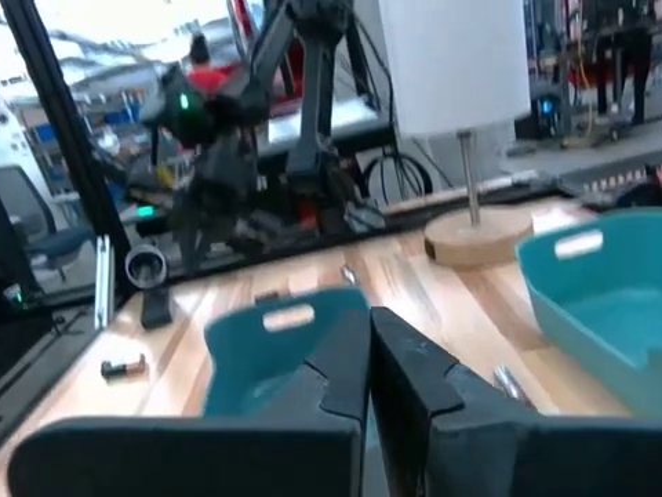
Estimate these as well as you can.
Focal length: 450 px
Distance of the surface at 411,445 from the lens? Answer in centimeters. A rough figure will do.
7
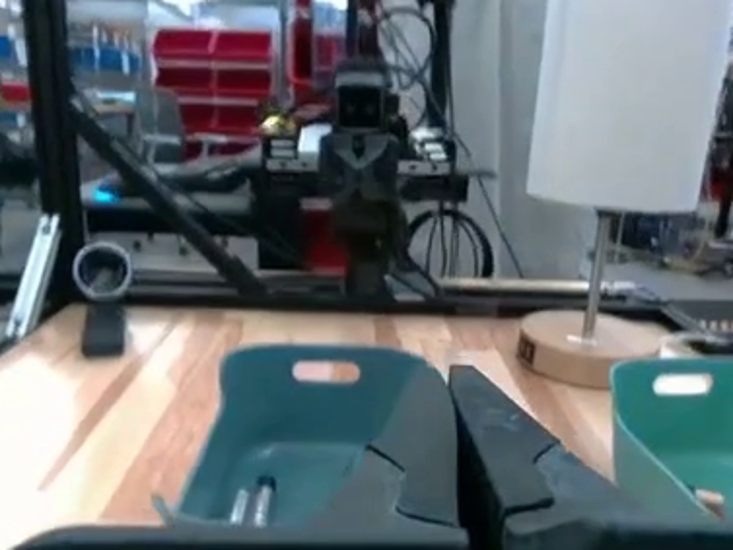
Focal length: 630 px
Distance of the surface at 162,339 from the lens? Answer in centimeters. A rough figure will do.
67
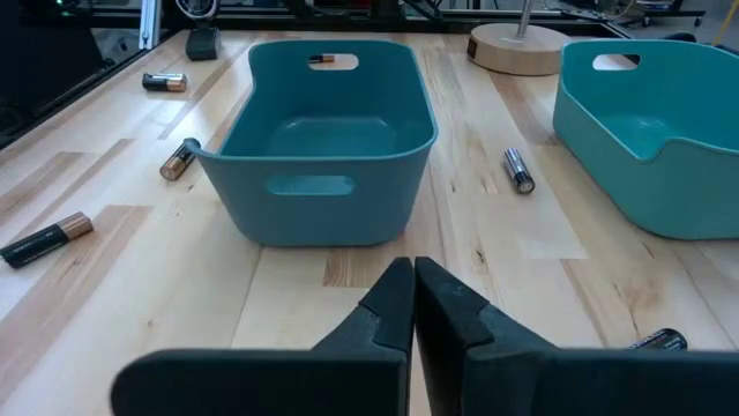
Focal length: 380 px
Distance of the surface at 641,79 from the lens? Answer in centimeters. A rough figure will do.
37
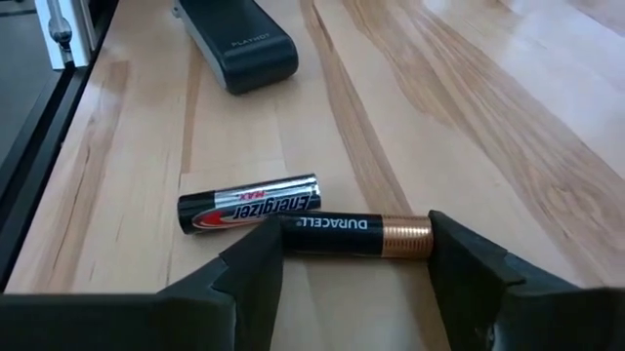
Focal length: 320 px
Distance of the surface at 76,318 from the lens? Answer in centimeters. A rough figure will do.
4
